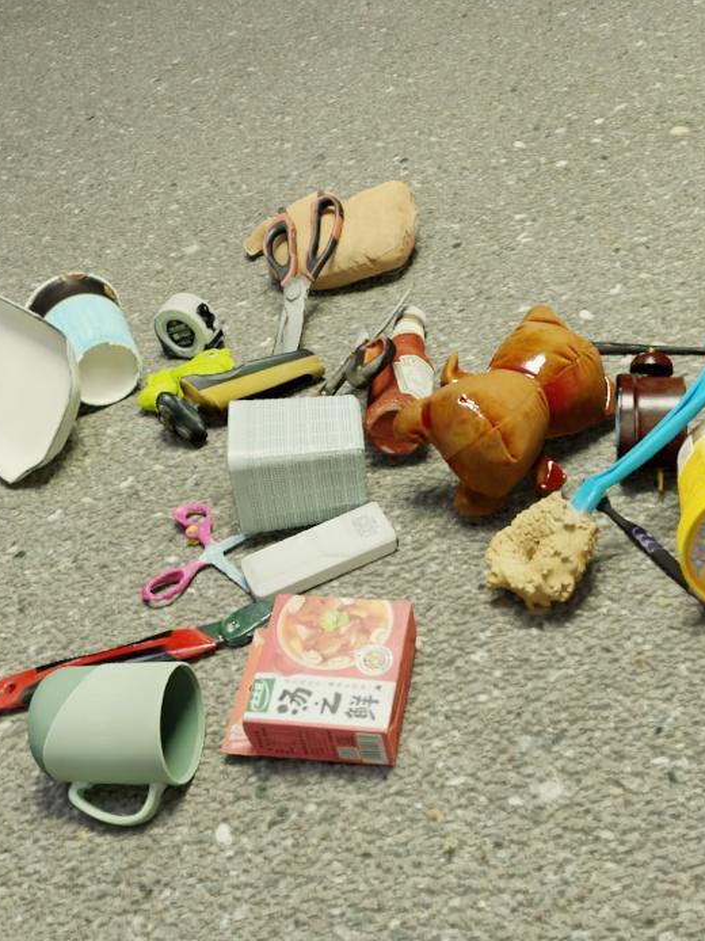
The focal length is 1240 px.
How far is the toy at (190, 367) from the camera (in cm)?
124.9
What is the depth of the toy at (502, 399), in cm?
102.7
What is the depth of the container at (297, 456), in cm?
105.1
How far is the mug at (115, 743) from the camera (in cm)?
87.9
